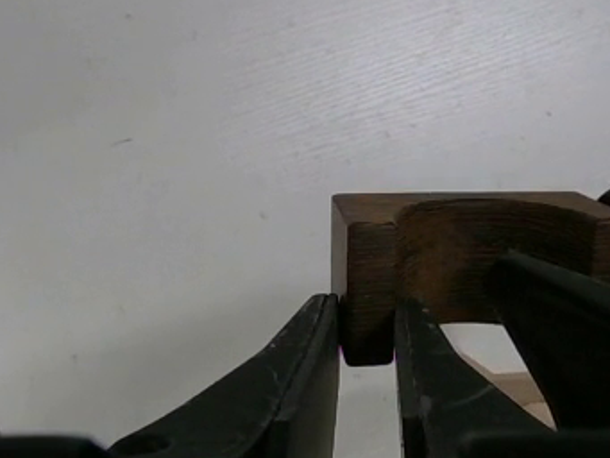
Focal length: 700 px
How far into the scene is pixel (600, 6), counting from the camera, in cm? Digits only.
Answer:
39.4
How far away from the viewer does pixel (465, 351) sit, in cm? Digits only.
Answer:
39.4
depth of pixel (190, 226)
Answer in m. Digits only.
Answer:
0.382
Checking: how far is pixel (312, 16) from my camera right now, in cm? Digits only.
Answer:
38.3
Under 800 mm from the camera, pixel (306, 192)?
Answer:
Yes.
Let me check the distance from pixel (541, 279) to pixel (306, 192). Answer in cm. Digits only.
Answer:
26.4
